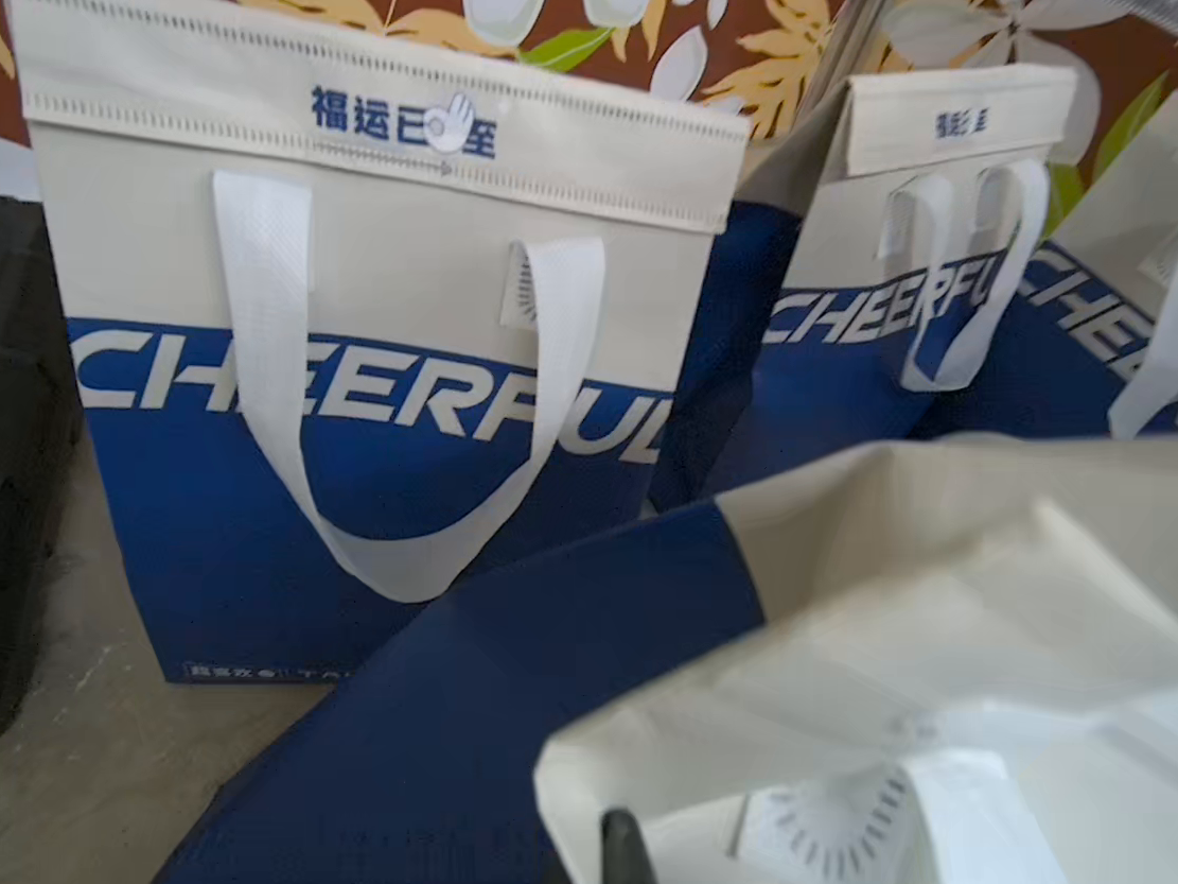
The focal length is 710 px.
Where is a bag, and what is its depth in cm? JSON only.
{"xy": [443, 223], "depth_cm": 21.8}
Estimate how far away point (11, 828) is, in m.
0.29
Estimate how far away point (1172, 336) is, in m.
0.35
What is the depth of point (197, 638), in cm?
30.5
